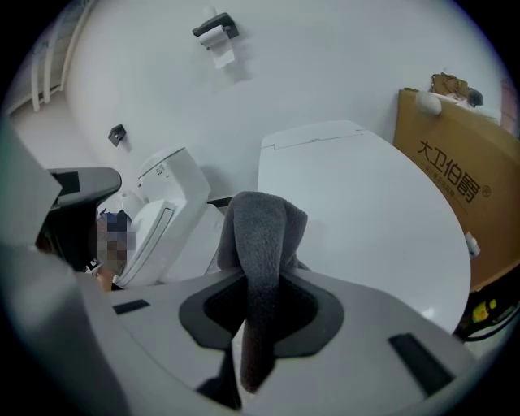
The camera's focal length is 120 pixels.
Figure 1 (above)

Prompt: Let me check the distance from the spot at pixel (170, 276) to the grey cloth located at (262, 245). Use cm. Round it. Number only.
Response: 70

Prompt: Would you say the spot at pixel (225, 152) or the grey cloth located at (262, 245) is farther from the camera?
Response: spot at pixel (225, 152)

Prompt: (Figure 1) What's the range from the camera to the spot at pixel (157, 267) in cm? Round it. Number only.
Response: 42

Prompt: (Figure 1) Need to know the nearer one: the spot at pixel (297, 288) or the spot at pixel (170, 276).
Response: spot at pixel (297, 288)

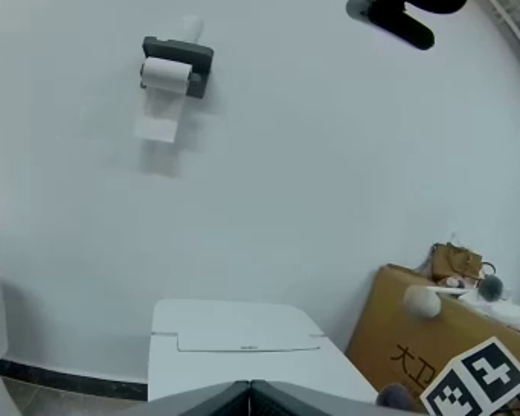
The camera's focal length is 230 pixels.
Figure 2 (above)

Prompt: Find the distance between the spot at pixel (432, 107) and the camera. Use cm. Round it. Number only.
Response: 83

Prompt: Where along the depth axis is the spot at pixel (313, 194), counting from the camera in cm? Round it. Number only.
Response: 72

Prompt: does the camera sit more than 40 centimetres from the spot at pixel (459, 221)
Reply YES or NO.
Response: YES

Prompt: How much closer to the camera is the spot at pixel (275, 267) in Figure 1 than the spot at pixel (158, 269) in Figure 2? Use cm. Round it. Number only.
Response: 52

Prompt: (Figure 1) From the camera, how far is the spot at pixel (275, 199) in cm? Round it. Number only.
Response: 10

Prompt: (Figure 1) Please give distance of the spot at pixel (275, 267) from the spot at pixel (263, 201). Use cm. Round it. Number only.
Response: 5

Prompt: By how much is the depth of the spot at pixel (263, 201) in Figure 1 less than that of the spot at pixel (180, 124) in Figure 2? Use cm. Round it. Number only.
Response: 51

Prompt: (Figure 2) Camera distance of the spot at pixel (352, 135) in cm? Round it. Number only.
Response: 74

